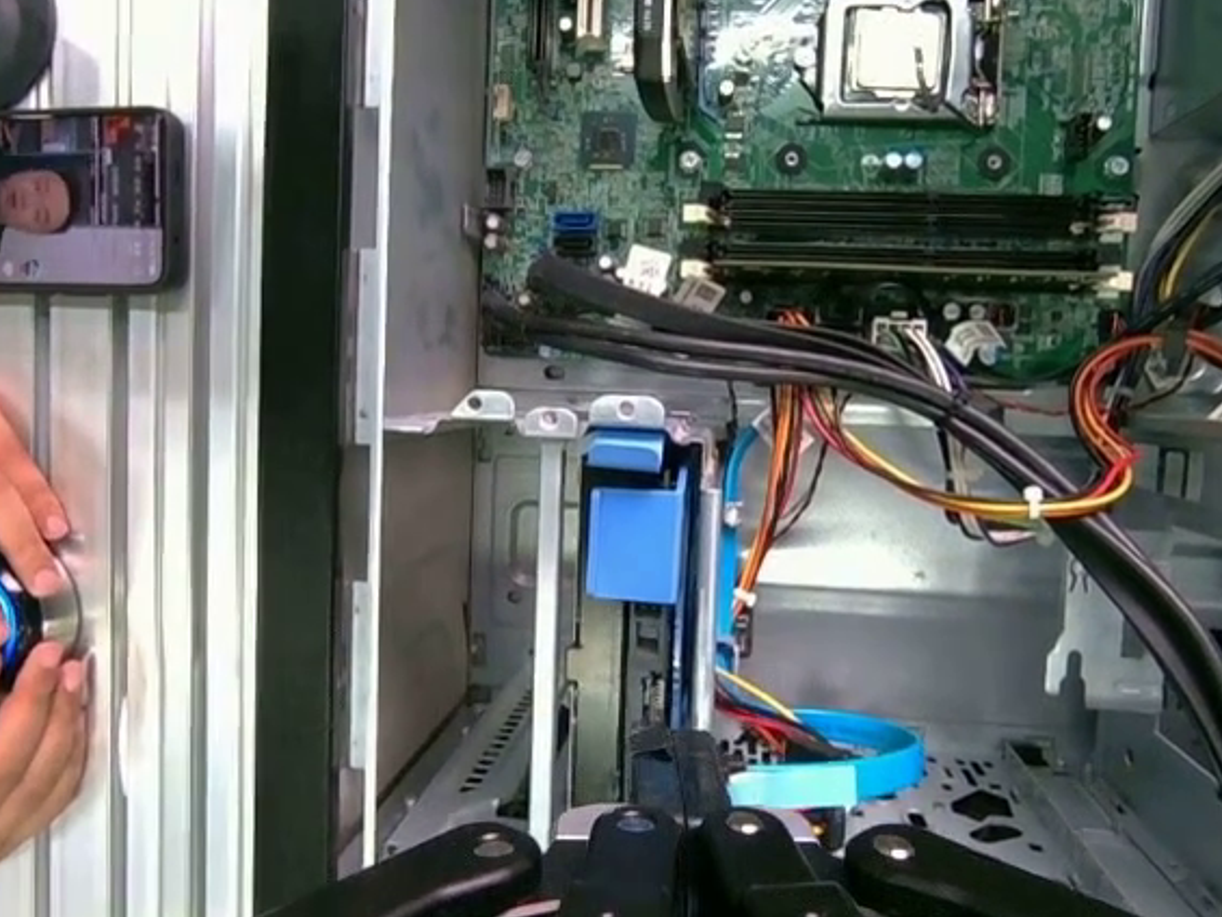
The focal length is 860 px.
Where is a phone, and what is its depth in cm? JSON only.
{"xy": [55, 200], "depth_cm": 37.0}
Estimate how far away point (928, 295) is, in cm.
31.2
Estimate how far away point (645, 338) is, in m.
0.27
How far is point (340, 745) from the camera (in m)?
0.20
